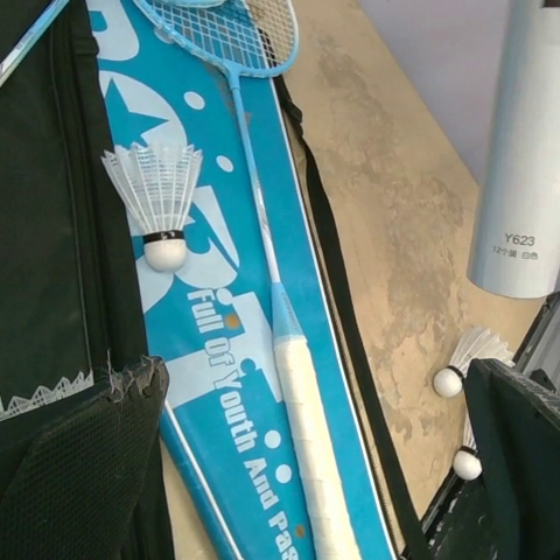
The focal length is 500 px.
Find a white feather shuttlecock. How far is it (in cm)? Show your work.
Location: (154, 169)
Opposite edges: (152, 142), (152, 267)
Size in the image = 267 - 142 = 125 px
Actual size: about 8.3 cm
Depth = focal length * actual size / size in the image = 500 * 8.3 / 125 = 33.2 cm
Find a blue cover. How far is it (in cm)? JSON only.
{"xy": [168, 102], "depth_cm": 39.5}
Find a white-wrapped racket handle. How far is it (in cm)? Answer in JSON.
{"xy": [299, 361], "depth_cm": 36.0}
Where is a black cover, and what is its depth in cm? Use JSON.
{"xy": [6, 288], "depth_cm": 27.5}
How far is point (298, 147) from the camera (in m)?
0.488
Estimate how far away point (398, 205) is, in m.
0.572
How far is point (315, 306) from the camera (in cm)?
41.1
